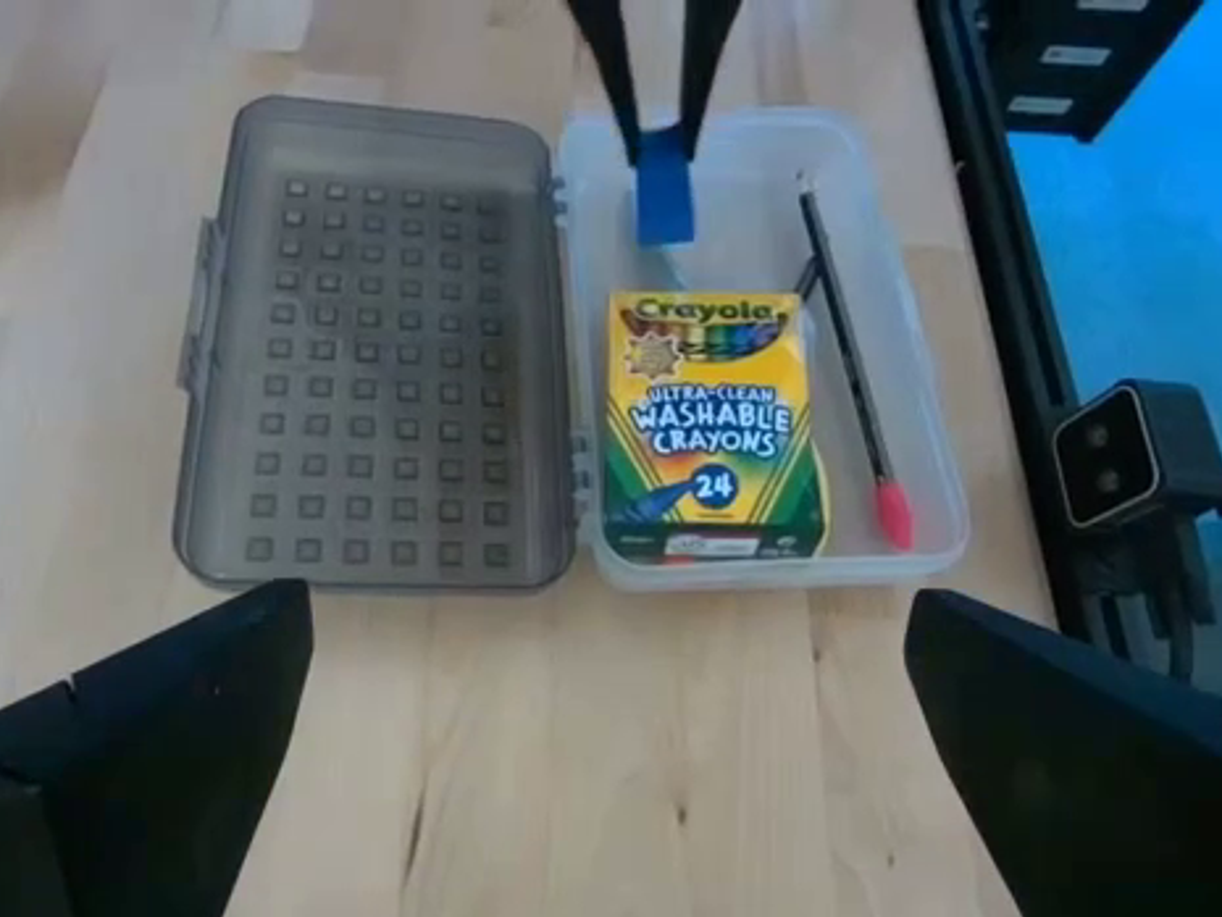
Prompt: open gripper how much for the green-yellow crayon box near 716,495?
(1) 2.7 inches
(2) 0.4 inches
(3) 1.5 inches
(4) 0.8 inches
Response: 1

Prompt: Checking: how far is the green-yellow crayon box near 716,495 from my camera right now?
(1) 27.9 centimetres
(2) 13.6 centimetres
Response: 1

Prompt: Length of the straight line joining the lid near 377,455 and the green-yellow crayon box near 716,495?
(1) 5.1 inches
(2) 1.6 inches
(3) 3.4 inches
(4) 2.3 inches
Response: 1

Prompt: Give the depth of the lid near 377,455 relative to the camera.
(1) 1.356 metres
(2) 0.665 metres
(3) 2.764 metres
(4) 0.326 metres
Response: 4

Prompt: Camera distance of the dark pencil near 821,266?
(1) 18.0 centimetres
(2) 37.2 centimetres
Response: 2

